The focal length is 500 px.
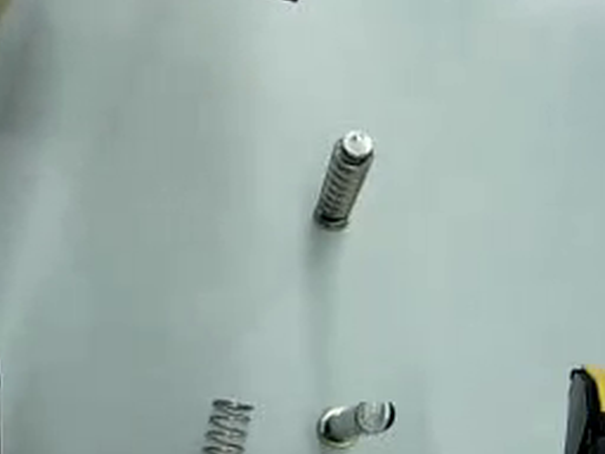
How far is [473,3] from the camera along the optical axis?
33.2 cm

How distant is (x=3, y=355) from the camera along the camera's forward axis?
0.18 metres

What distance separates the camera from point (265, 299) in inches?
8.42

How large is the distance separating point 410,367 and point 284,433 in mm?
59

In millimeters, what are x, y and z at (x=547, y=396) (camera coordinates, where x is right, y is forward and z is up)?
(114, 207, -83)

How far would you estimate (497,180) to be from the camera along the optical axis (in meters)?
0.26

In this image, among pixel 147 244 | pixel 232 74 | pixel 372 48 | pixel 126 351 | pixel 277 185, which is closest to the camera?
pixel 126 351

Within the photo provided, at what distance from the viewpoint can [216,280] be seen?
0.702ft

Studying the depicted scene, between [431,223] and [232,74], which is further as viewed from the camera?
[232,74]

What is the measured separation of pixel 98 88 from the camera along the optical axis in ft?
0.82

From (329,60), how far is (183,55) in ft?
0.28

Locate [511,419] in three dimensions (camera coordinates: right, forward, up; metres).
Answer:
(0.093, 0.201, -0.090)

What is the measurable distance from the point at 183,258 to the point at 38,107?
0.12 metres

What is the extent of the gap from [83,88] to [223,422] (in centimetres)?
18.7

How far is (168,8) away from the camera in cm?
28.7

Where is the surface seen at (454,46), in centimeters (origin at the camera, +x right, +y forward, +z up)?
(10.3, 30.5, 11.5)

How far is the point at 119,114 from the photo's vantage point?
0.806 ft

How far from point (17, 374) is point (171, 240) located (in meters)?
0.09

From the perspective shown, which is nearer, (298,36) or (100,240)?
(100,240)

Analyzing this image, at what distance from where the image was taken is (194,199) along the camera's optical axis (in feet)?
0.76

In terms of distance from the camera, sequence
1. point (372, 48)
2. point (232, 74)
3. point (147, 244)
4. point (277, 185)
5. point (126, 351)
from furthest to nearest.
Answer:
point (372, 48)
point (232, 74)
point (277, 185)
point (147, 244)
point (126, 351)

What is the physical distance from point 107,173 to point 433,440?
0.19 meters

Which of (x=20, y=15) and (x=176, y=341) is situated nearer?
(x=176, y=341)
